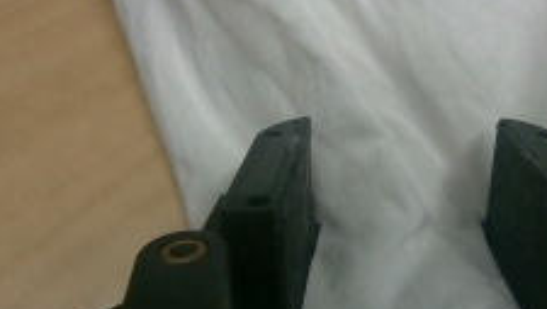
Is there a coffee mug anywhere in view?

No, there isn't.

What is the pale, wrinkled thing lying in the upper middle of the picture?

A piece of white cloth.

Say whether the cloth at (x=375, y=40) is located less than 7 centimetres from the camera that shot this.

no

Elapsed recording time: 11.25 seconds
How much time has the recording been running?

The recording has been running for 11.25 seconds.

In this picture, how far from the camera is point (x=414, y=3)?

In camera coordinates, point (x=414, y=3) has a depth of 13.0 centimetres.

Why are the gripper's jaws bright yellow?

They aren't yellow; they're black.

